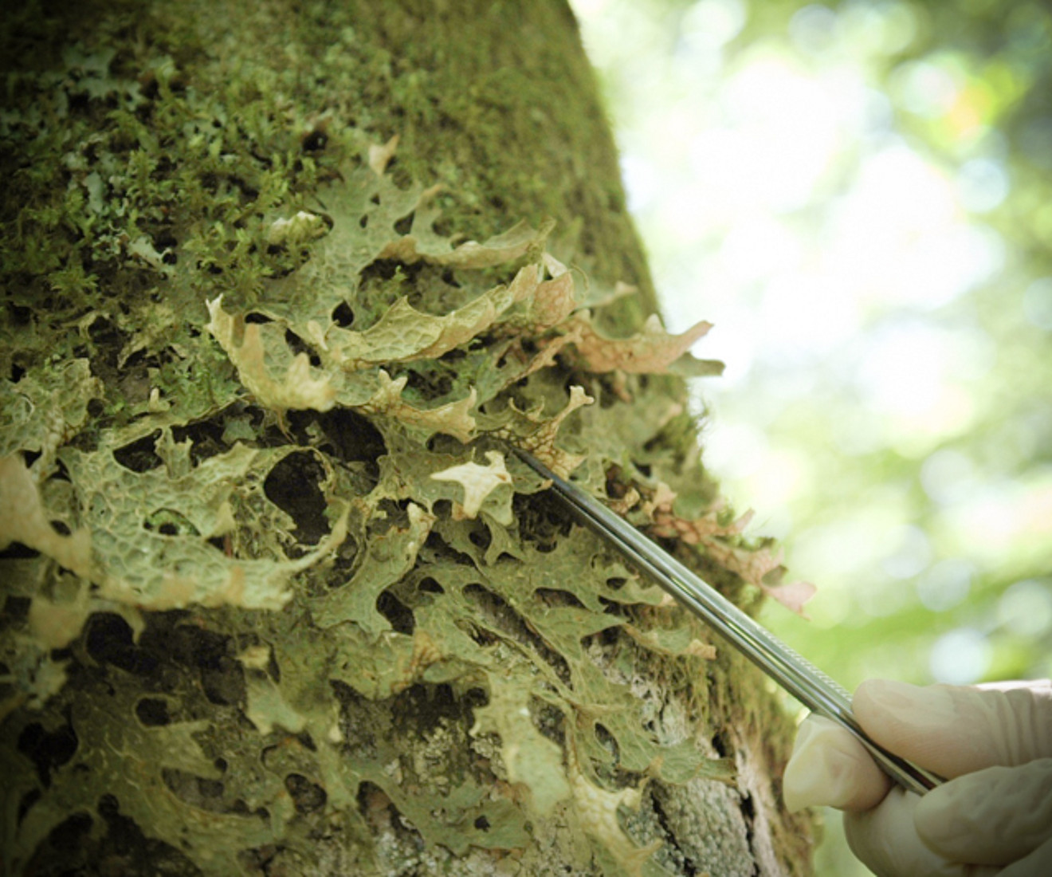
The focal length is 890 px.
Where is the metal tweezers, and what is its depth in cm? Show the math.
Pixel: (732, 624)
Endpoints: (515, 447), (934, 785)
Size in the image = √((934 − 515)² + (785 − 447)²) = 538 px
True size ≈ 9.5 cm
Depth = focal length × true size ÷ size in the image = 890 × 9.5 ÷ 538 = 15.7 cm
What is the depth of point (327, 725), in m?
0.130
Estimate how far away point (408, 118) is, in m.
0.192
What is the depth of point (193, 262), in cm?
15.6
